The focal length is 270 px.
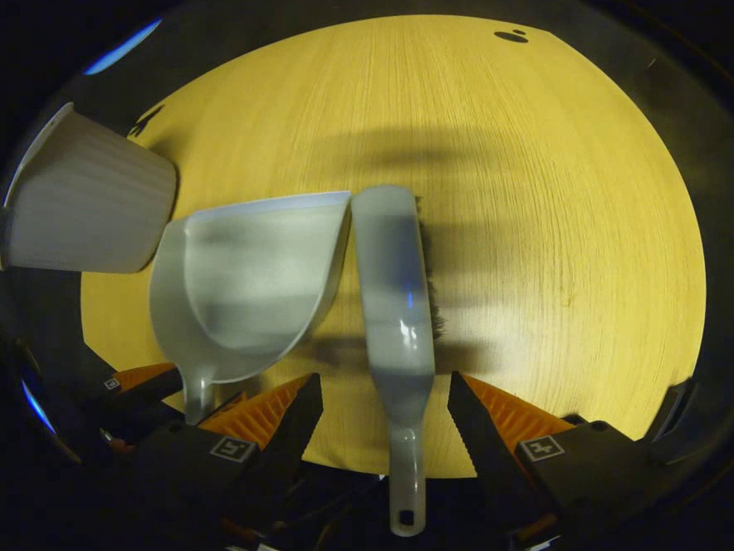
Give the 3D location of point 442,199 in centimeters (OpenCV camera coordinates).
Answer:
(5.7, -6.6, 19.0)

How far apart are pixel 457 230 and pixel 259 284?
16.7cm

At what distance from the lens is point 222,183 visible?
24.8 cm

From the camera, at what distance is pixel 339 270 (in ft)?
0.64

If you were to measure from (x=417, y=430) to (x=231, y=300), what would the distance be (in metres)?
0.20

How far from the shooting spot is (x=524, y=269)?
16.8 centimetres

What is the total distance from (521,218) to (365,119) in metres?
0.18

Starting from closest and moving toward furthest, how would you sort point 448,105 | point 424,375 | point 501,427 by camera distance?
point 501,427
point 424,375
point 448,105

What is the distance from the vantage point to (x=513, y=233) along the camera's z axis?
6.81 inches

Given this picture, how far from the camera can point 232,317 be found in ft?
0.71

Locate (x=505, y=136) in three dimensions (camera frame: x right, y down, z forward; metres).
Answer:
(0.120, -0.141, 0.182)

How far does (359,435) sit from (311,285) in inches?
5.80

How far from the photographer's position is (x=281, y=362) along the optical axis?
208mm

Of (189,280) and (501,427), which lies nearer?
(501,427)

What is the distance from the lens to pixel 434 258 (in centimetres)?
18.5

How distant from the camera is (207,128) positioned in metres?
0.28

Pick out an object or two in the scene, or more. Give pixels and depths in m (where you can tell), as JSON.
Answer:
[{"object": "dustpan", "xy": [246, 283], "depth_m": 0.218}, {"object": "bin", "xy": [88, 209]}, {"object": "broom", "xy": [391, 291], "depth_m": 0.149}]

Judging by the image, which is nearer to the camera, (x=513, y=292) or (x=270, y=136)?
(x=513, y=292)
